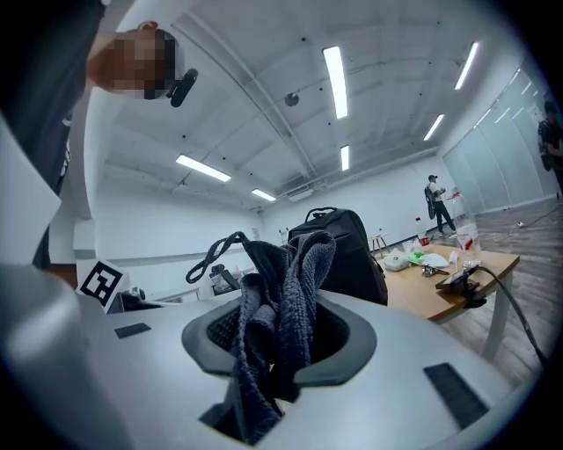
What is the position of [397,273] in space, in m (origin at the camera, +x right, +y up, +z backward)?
(0.623, -0.268, -0.537)

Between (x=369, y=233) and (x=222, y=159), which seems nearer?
(x=222, y=159)

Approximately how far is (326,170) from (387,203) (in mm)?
2519

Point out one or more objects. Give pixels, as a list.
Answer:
- cloth (290, 290)

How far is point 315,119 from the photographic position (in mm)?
2624

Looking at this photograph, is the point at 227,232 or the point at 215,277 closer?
the point at 215,277

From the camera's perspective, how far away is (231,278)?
92.94 inches

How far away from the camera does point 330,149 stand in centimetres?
383.6

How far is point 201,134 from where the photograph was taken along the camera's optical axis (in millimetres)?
2099

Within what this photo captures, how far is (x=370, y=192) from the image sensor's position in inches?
165.42

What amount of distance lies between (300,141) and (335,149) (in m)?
1.471

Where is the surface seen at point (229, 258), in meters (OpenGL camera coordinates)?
(-1.571, -1.142, -3.994)

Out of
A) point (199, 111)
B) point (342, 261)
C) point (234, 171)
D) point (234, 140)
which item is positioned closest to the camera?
point (342, 261)

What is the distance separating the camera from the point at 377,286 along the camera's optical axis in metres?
0.346

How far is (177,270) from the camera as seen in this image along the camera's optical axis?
2528 mm

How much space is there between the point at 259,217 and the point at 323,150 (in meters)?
3.913

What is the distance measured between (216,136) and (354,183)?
4.683m

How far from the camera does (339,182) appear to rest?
4.438 m
